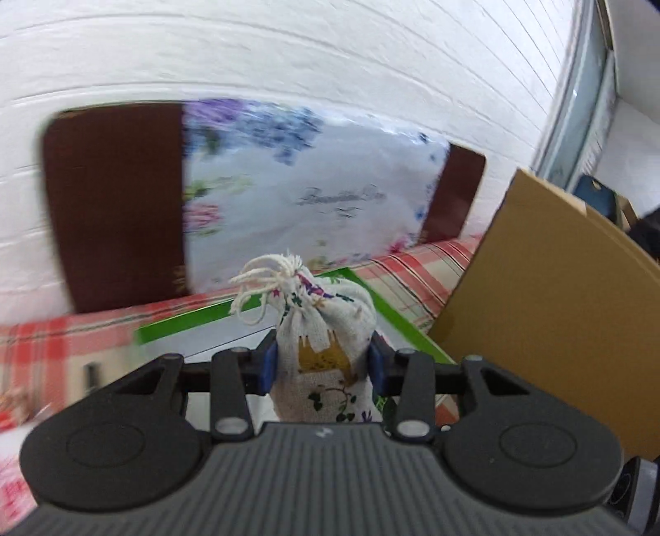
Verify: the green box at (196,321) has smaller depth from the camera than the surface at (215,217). Yes.
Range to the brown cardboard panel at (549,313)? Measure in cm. ~23 cm.
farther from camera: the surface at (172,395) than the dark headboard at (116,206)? No.
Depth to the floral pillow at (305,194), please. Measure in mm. ~404 mm.
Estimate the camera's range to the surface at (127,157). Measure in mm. ~249 mm.
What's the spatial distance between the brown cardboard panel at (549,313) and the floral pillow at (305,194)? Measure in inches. ~13 in.
